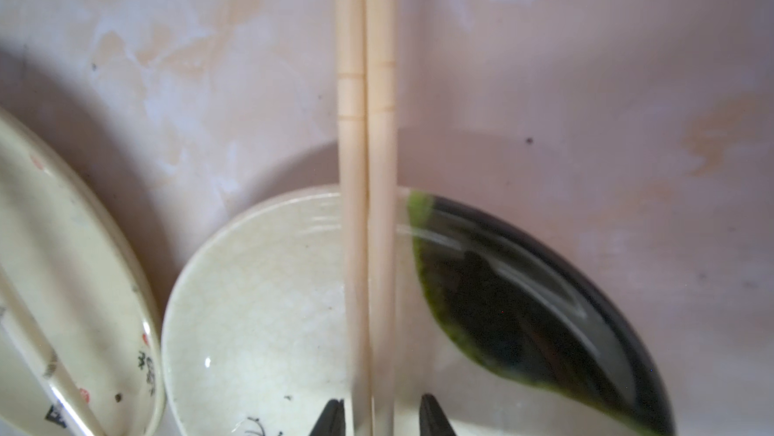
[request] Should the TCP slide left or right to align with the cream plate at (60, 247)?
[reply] I'd say left.
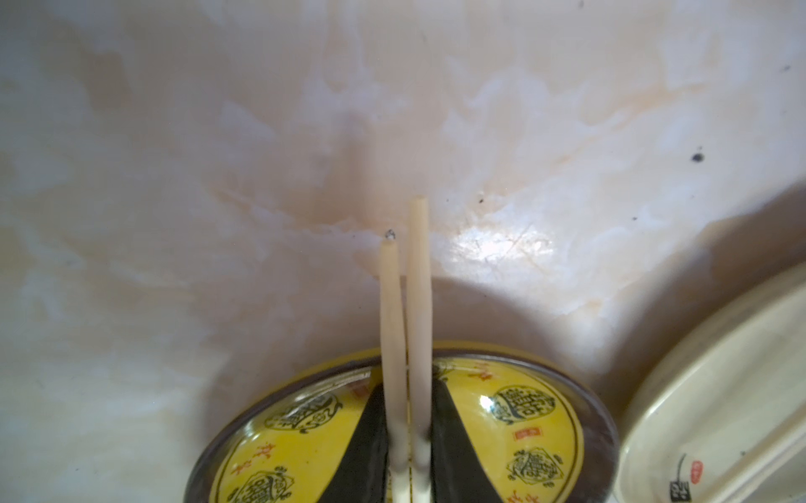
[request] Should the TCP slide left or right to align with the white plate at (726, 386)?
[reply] I'd say right.
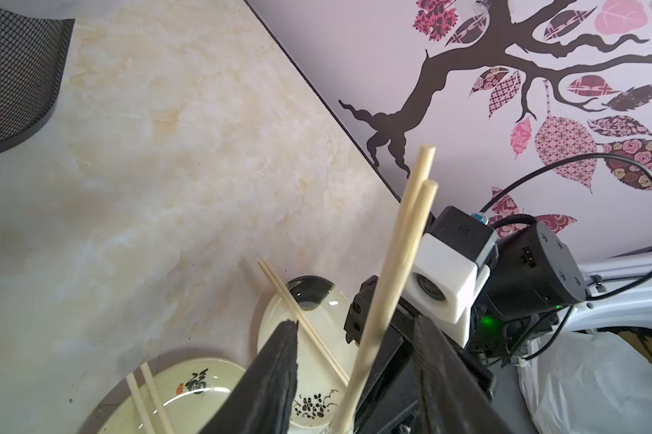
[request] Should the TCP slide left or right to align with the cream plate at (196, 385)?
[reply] I'd say left.
